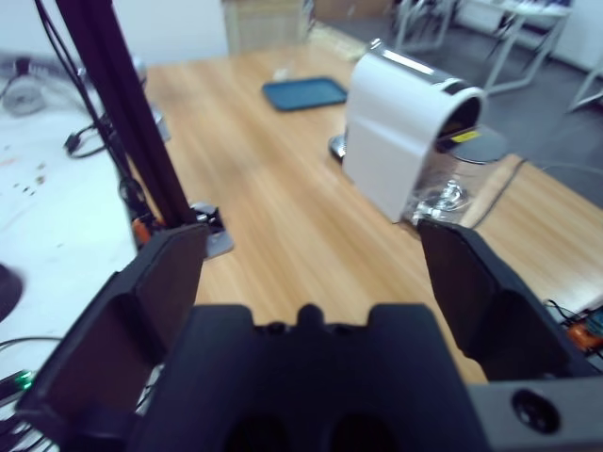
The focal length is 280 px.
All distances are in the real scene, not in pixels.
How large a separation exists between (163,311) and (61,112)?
0.879m

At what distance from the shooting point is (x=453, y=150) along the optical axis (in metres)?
0.365

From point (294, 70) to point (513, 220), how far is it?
0.756 meters

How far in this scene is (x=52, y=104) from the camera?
2.260ft

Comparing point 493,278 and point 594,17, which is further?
point 594,17

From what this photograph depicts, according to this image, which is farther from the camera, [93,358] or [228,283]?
[228,283]

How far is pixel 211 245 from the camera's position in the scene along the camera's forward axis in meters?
0.444

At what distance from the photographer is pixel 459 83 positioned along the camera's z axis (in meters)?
0.366

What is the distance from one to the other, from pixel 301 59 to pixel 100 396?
109.1 centimetres

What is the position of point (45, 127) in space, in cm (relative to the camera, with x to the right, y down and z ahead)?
(-60.8, -25.8, 62.8)

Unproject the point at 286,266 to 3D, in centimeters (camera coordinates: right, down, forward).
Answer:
(-3.5, 4.2, 43.6)

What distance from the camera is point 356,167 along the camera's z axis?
54.4 cm

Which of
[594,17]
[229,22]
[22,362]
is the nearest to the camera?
[22,362]

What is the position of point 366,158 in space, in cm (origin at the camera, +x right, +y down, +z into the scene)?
(10.4, -14.6, 50.6)

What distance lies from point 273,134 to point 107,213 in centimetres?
37.8

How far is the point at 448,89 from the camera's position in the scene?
36.0 cm

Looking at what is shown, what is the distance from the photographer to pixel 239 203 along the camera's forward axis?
512mm

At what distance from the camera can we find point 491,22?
3.297m

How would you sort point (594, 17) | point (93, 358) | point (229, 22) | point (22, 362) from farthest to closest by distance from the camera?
point (594, 17) > point (229, 22) > point (22, 362) > point (93, 358)

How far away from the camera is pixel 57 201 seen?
1.606 feet

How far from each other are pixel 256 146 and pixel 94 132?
36.7 cm

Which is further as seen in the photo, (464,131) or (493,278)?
(464,131)

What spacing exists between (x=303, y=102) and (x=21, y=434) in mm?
813
